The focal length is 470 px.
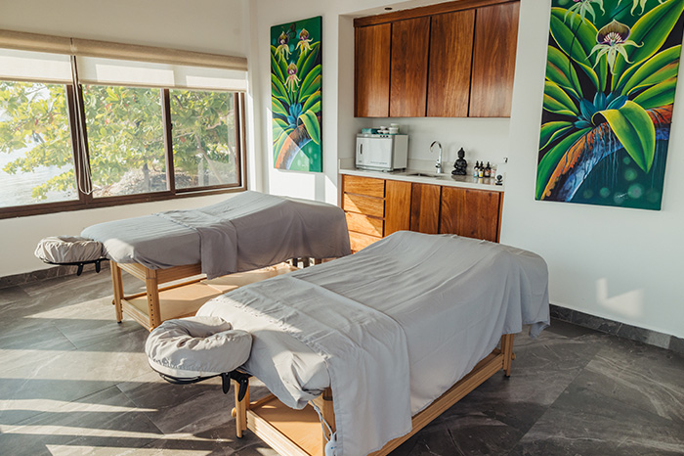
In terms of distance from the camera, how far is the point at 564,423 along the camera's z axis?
2254mm

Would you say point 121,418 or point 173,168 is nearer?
point 121,418

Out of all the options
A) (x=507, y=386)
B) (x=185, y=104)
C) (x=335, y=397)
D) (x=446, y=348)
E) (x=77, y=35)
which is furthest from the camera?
(x=185, y=104)

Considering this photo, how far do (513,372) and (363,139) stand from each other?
2.83 meters

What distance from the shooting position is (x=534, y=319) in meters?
2.46

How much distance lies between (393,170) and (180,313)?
2.42m

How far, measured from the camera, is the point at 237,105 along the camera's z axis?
5.55 meters

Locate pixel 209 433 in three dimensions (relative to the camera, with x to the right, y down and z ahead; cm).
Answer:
(-62, 95, 218)

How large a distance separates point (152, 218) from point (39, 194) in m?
1.48

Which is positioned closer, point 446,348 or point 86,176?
point 446,348

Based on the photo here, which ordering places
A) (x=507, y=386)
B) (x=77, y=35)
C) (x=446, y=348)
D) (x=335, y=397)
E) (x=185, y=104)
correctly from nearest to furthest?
(x=335, y=397), (x=446, y=348), (x=507, y=386), (x=77, y=35), (x=185, y=104)

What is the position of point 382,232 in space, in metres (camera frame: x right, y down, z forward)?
(0.40, 0.04, 4.59)

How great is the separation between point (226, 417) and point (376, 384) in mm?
988

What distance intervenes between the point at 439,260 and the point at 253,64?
12.9 feet

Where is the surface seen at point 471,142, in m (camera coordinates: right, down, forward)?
(1.20, -0.79, 4.32)

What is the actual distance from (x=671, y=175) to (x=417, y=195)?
74.2 inches

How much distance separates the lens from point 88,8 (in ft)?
13.8

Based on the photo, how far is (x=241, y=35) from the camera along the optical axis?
17.6ft

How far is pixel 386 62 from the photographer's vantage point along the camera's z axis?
4.51 m

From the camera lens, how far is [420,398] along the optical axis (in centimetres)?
188

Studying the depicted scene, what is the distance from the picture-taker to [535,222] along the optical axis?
346 centimetres

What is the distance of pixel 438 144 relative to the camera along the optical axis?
15.0 feet
